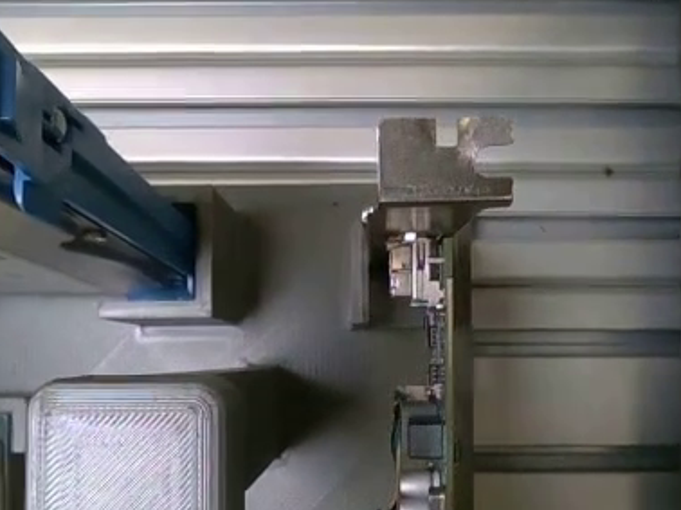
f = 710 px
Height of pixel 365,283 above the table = 0.041 meters.
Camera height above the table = 0.238 meters.
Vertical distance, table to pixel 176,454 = 0.142 meters.
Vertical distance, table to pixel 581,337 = 0.000 meters.
